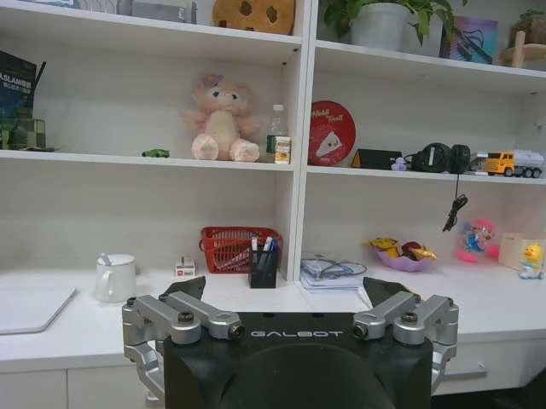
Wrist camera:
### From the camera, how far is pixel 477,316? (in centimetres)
81.7 centimeters.

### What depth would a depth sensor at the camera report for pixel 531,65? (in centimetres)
124.0 centimeters.

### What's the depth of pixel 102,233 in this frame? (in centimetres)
109.8 centimeters.

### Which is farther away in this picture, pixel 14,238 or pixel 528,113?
Pixel 528,113.

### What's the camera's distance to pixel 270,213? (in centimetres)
119.7 centimeters.

